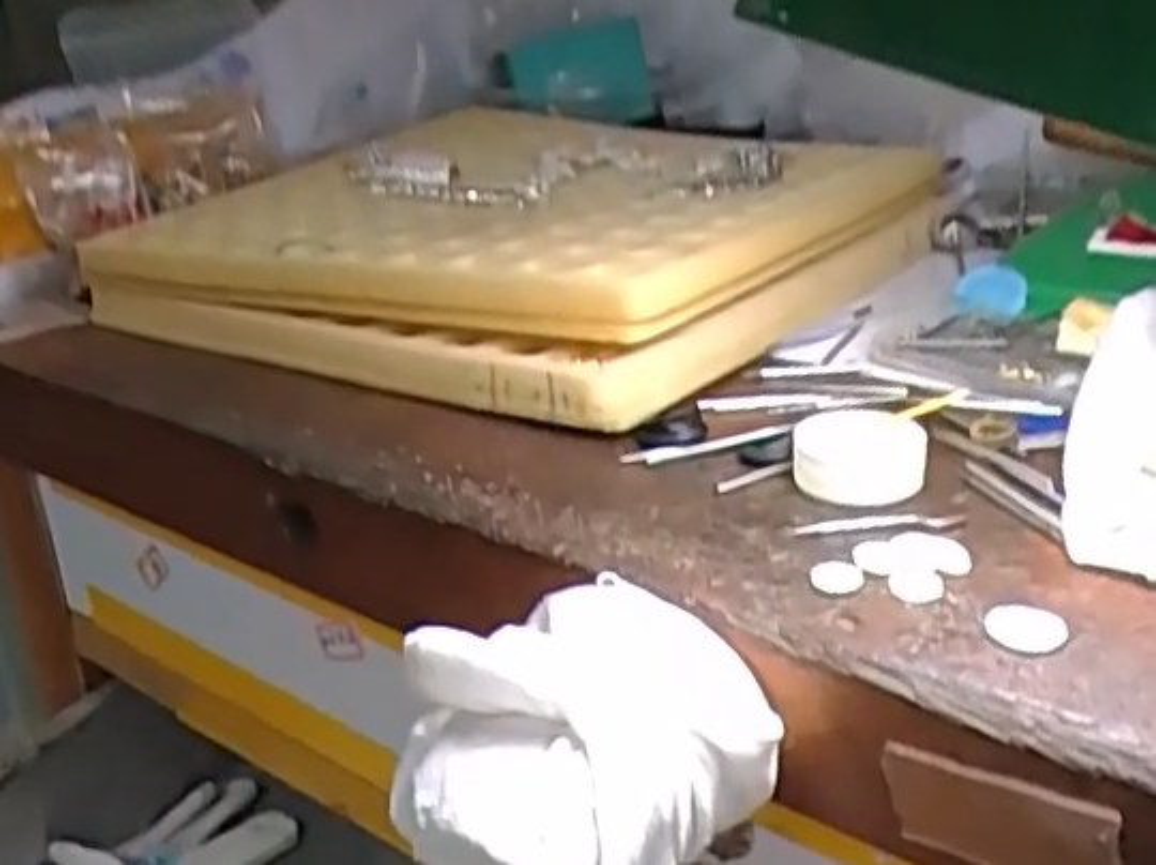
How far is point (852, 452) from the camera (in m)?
0.294
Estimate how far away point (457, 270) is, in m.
0.460
